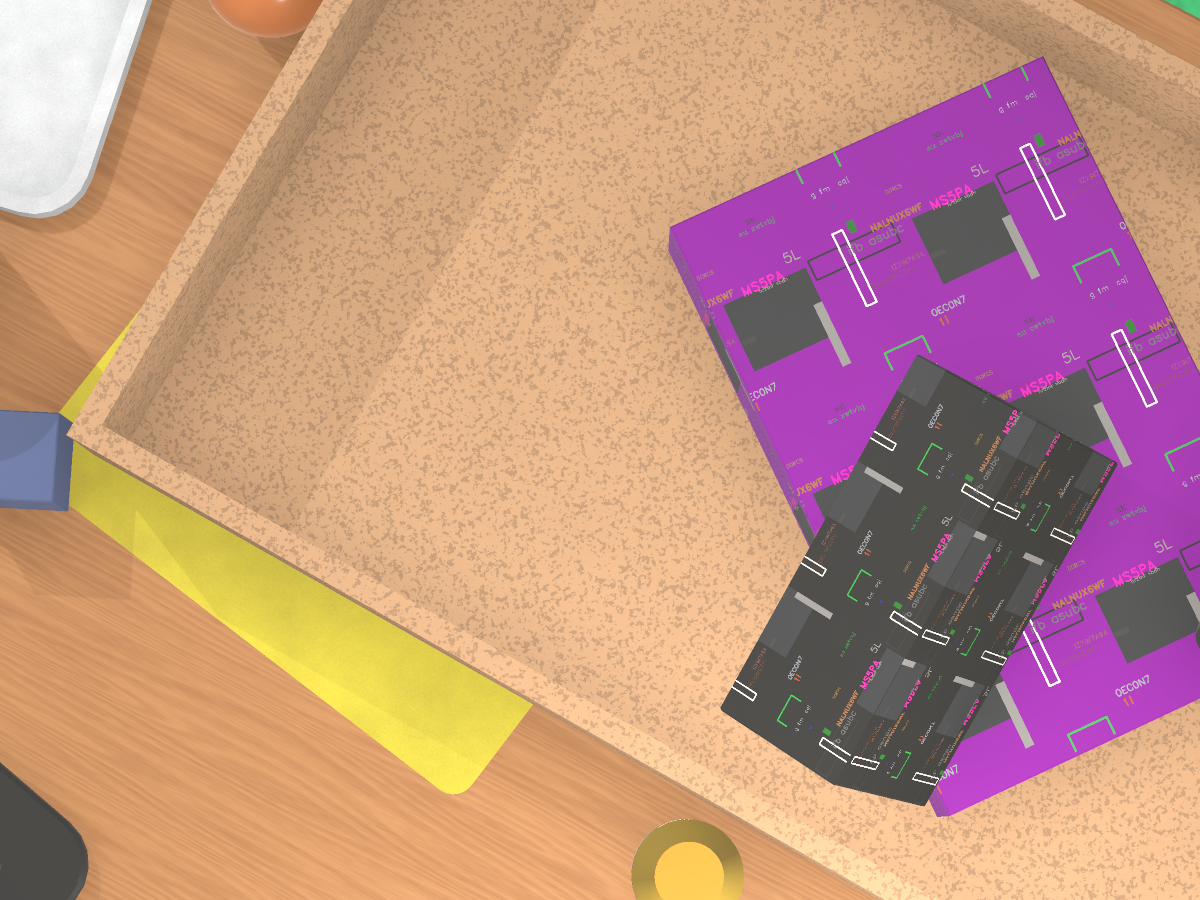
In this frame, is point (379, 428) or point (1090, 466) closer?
point (1090, 466)

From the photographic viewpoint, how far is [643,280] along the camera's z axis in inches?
58.28

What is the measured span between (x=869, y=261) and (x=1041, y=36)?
0.461ft

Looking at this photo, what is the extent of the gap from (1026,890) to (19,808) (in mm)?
471

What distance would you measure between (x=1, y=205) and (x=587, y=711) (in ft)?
1.237

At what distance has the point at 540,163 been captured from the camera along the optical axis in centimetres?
148.8

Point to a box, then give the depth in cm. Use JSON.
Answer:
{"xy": [1018, 313], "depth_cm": 141.8}

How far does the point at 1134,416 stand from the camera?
1.411m

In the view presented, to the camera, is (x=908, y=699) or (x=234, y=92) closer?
(x=908, y=699)

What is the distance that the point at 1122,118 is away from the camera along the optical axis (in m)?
1.488

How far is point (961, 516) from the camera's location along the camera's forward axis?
131.0 centimetres

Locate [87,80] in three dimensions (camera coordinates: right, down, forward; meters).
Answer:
(-0.247, -0.178, 1.495)

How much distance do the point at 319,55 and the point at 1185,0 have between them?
1078 mm

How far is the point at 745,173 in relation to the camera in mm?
1486

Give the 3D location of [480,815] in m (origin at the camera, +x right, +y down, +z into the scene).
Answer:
(-0.056, 0.171, 1.453)

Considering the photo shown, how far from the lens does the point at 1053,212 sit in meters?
1.423

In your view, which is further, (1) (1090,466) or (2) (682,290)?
(2) (682,290)

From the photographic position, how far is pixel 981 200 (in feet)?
4.673
